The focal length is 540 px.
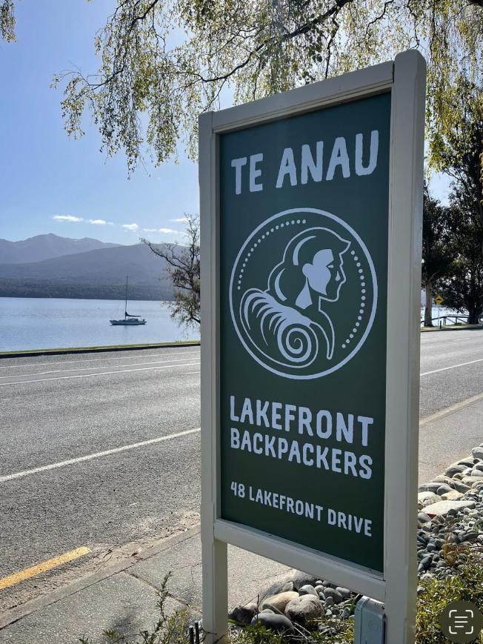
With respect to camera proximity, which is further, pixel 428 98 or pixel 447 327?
pixel 447 327

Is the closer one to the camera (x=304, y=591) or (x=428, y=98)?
(x=304, y=591)

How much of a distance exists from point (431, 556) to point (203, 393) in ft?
6.13

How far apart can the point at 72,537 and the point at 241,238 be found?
2.74m

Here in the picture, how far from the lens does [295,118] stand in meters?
2.23

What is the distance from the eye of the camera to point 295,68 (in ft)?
19.1

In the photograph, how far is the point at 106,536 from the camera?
396 centimetres

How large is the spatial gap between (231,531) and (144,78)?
5.58 m

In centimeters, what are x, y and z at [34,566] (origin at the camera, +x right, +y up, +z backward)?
(-134, -158, -352)

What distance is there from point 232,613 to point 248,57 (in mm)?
5586

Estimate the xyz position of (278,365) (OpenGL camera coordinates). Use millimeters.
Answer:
(156, -185, -2298)

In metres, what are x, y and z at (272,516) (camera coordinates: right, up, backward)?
(0.14, -0.85, -2.36)

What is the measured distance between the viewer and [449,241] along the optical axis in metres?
41.0

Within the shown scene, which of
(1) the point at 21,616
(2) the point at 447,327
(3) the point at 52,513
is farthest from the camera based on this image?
(2) the point at 447,327

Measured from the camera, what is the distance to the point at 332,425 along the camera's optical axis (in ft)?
7.03

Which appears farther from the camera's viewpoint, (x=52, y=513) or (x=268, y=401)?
(x=52, y=513)

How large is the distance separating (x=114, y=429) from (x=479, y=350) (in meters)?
15.5

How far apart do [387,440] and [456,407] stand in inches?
281

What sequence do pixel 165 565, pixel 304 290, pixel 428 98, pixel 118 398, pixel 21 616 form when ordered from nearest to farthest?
pixel 304 290 → pixel 21 616 → pixel 165 565 → pixel 428 98 → pixel 118 398

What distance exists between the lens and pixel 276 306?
7.48 ft

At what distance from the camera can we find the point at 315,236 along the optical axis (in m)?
2.15

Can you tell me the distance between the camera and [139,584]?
322cm

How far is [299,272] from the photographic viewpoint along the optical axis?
221 centimetres
